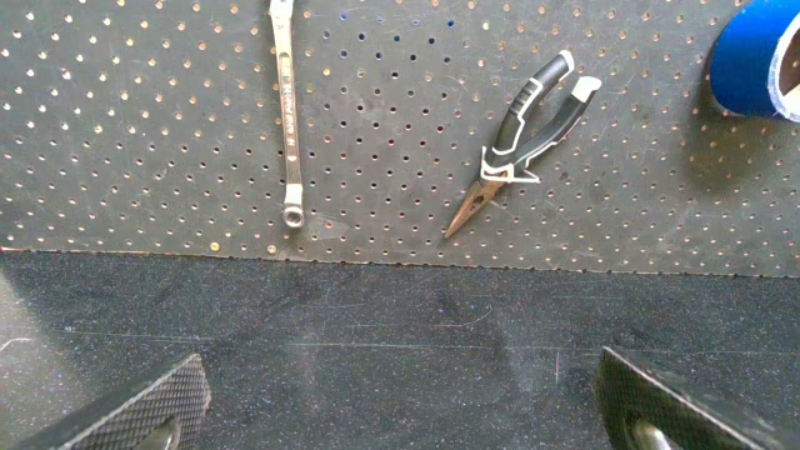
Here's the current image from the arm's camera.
I need the offset from my fingertips to the blue tape roll at pixel (750, 63) along my own left/right, up/down and forward/back axes. 24.3 centimetres to the right / 5.3 centimetres up / 23.8 centimetres forward.
Am I to the right of the wrench at pixel (285, 114), meaning I should slide left? Yes.
Left or right of the claw is the pegboard at pixel (151, 150)? Left.
